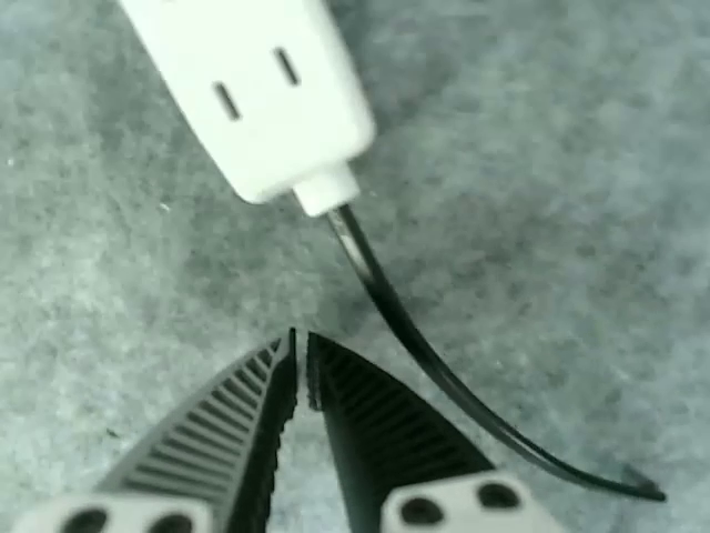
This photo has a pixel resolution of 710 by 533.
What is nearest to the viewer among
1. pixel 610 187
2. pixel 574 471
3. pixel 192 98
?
pixel 192 98

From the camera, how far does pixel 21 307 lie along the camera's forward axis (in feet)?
0.411

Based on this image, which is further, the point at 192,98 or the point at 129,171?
the point at 129,171

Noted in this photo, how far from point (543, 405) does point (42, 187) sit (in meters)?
0.132

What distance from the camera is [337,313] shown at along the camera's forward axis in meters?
0.123

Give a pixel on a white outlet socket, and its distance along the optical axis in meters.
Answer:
(260, 101), 0.087 meters

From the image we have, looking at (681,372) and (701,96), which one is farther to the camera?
(681,372)

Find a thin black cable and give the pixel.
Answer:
(427, 355)

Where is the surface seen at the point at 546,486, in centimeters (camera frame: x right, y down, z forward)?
(5.3, 6.0, 13.8)

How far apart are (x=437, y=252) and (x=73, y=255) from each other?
0.087 m

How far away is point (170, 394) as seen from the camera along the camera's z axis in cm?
13.3

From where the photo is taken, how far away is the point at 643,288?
0.118 m

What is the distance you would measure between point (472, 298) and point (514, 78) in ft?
0.163

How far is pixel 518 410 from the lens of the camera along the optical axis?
0.131 m

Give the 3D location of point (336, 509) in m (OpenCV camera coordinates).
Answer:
(-0.005, 0.069, 0.142)

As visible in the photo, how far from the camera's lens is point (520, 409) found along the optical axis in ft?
0.428

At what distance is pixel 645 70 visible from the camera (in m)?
0.102

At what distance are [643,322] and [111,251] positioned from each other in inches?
5.07

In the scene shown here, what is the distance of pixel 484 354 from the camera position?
0.412ft
